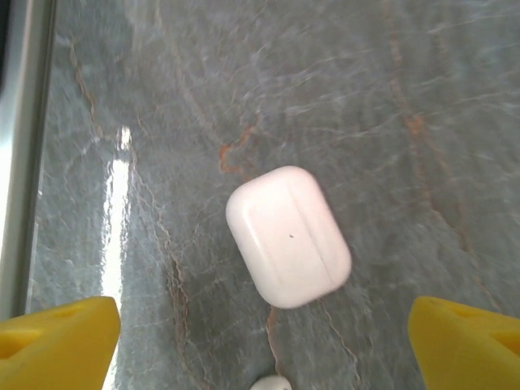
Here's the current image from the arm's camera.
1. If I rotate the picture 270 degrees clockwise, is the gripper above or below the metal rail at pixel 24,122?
Above.
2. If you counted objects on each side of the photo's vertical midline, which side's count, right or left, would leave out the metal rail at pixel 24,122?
Right.
